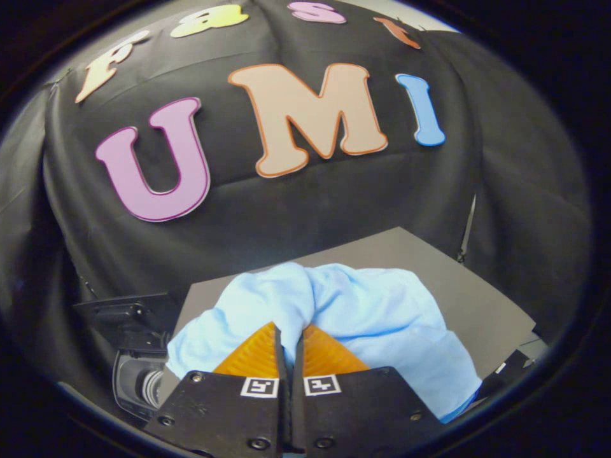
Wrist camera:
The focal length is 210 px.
> What's the 3D distance the spot at pixel column 313, row 200 to the spot at pixel column 340, row 117?
[A] 0.23 metres
[B] 0.12 metres
[C] 0.04 metres
[D] 0.07 metres
A
> What's the depth of the spot at pixel column 310, row 346 in this frame?
[A] 0.10 metres
[B] 0.14 metres
A
> How far is the spot at pixel column 192, row 150 to the spot at pixel column 324, row 87?
[A] 0.32 metres
[B] 0.21 metres
A
> how far behind the spot at pixel column 192, row 150, depth-wise, is the spot at pixel column 377, row 160?
[A] 0.11 metres
[B] 0.06 metres
A
> what is distance between the spot at pixel column 310, row 346 and the spot at pixel column 377, row 160
[A] 0.85 metres
[B] 0.27 metres
[C] 1.51 metres
[D] 0.48 metres
D
> Is the spot at pixel column 340, row 117 less than 0.7 metres away from where the picture was taken?
[A] No
[B] Yes
B
> Is the separation between the spot at pixel column 324, row 87 and the camera under 0.2 metres?
[A] Yes
[B] No
B
> Find the distance between the spot at pixel column 150, row 136 and the camera.
[A] 0.07 metres
[B] 0.15 metres
[C] 0.03 metres
[D] 0.31 metres
D
